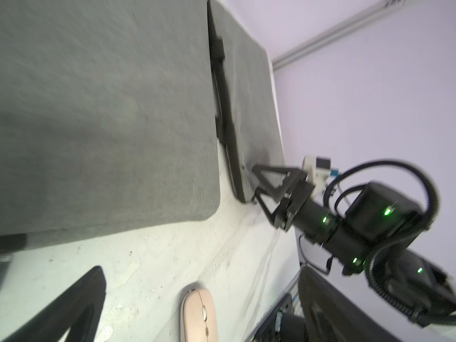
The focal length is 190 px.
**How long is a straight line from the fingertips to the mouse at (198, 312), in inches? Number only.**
7.4

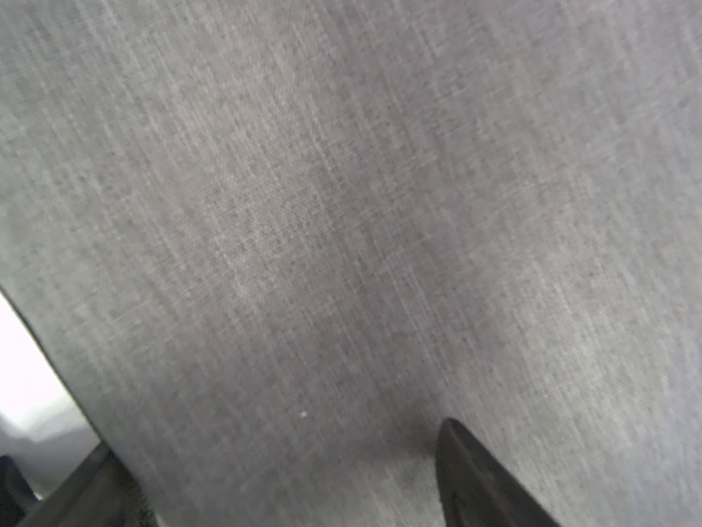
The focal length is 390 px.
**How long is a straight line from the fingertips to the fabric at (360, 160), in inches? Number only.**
2.6

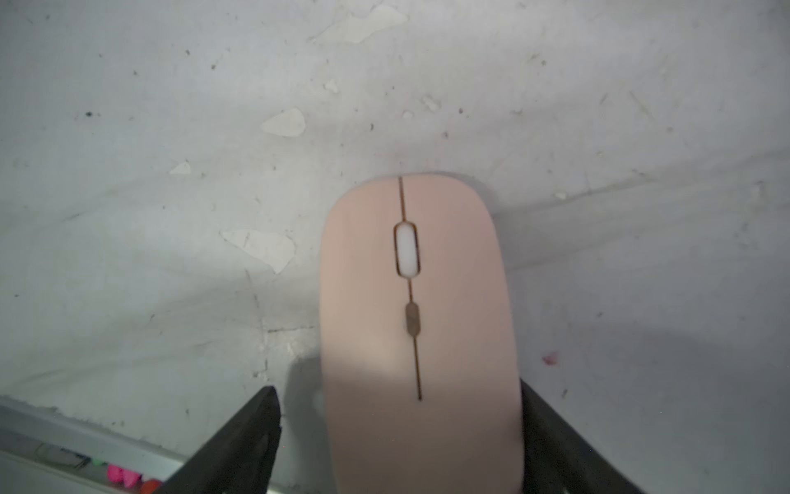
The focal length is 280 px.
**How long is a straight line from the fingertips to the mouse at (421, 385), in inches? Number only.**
0.8

